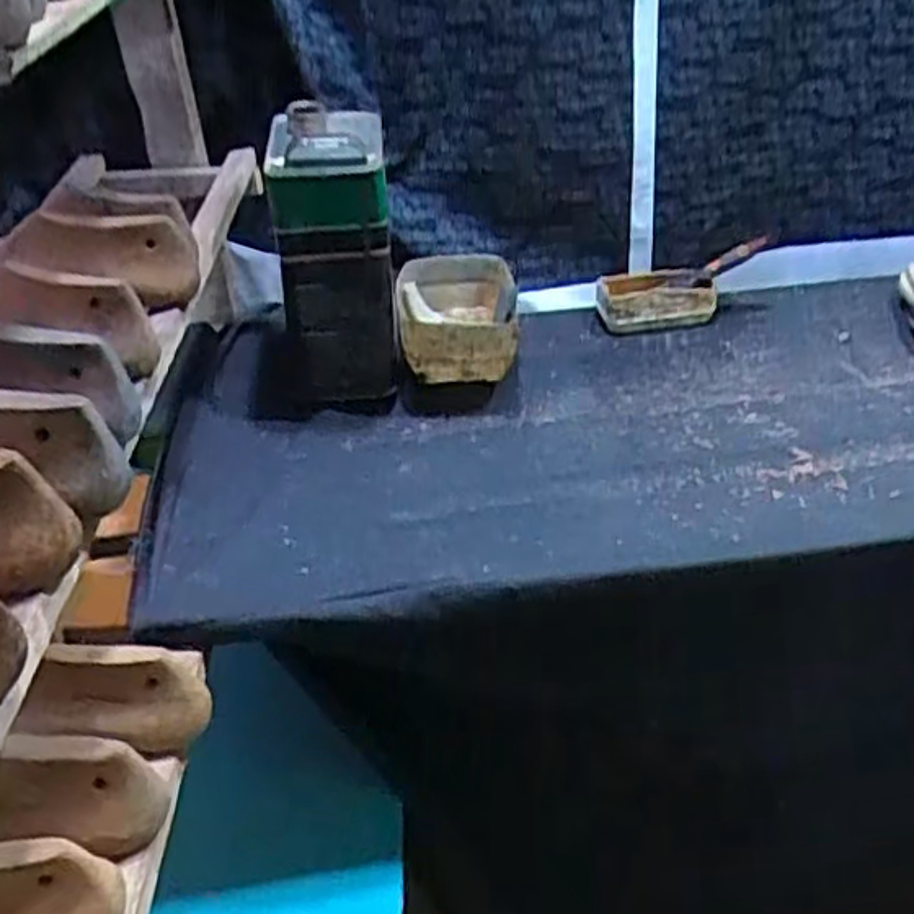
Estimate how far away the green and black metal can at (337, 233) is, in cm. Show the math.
Opposite edges: (318, 102), (339, 402)
Actual size ≈ 31.2 cm
Size in pixels = √((339 - 318)² + (402 - 102)²) = 301 px
Focal length ≈ 970 px
Distance = focal length · actual size / size in pixels = 970 · 31.2 / 301 = 100.5 cm
